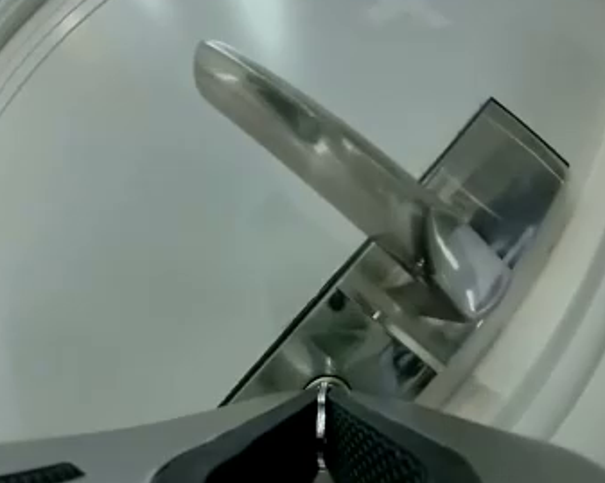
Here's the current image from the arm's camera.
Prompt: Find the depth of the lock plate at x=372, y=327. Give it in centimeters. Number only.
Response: 11.3

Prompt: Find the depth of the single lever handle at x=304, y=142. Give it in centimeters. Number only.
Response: 7.5

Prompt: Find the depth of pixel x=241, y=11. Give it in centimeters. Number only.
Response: 18.6

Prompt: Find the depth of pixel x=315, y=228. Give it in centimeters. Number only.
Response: 13.8

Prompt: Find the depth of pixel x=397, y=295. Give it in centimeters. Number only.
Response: 11.1

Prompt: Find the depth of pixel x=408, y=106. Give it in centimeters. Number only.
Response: 14.7

